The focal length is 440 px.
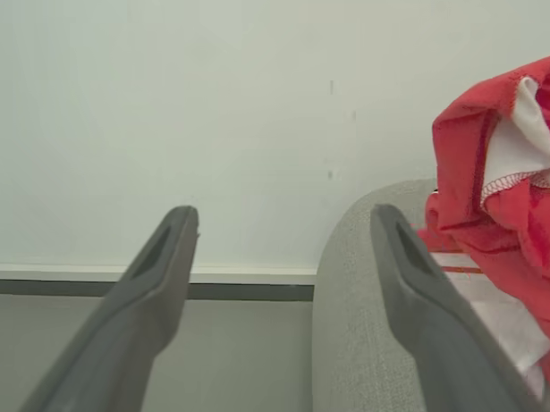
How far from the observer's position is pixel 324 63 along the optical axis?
0.505 metres

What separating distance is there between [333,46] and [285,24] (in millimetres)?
59

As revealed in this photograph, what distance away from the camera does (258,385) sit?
0.618m

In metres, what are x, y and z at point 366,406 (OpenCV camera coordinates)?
(0.061, 0.132, 0.279)

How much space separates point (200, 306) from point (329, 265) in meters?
0.365

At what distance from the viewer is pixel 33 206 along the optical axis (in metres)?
0.664

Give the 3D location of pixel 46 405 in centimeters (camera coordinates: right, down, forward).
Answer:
(-3.3, 2.9, 6.3)

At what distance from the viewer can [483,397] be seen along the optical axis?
6.2 cm

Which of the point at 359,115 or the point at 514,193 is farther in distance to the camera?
the point at 359,115

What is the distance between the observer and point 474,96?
195mm

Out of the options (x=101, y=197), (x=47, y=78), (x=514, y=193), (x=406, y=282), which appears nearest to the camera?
(x=406, y=282)

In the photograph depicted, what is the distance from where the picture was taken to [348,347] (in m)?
0.329

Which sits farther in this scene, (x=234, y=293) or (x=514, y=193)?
(x=234, y=293)

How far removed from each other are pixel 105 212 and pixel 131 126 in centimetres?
15.4

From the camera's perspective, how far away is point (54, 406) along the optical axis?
0.063 meters

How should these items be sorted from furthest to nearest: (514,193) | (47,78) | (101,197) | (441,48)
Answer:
(101,197) > (47,78) > (441,48) > (514,193)

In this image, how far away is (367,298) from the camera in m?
0.336

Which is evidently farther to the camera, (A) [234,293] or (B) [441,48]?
(A) [234,293]

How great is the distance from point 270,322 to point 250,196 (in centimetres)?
22.4

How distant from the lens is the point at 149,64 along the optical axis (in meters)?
0.529

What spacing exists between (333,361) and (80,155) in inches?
17.81

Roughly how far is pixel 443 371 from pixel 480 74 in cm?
50.7

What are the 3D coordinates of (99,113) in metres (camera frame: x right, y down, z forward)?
(-0.225, -0.120, 0.572)
